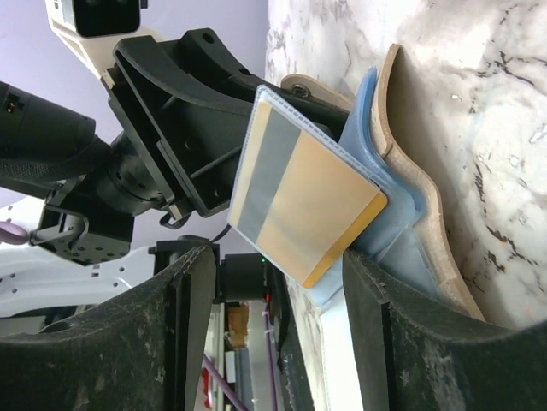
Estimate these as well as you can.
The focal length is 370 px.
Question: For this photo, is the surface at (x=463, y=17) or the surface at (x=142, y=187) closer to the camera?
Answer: surface at (x=463, y=17)

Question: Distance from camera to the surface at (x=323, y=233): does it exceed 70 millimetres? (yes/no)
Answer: Yes

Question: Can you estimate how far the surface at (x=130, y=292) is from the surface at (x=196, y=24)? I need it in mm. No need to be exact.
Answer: 580

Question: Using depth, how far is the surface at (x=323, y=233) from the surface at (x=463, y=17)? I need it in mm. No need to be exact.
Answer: 84

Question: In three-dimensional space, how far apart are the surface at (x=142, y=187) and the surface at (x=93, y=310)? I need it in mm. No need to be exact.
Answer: 176

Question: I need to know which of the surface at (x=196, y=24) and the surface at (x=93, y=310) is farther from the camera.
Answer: surface at (x=196, y=24)

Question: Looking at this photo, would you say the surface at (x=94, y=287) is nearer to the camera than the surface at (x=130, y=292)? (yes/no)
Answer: No

